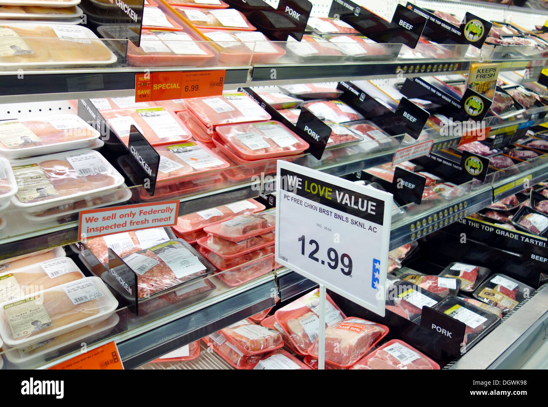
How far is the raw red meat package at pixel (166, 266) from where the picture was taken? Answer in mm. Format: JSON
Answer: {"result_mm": 1531}
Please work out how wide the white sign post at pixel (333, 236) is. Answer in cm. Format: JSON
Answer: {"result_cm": 24.8}
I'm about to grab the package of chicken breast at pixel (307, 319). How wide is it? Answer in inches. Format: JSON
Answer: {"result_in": 6.3}
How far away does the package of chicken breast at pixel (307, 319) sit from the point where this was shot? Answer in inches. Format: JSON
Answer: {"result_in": 73.9}
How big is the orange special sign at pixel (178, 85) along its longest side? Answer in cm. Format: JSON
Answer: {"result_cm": 17.5}
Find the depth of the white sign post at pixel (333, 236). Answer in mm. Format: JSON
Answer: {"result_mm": 1342}
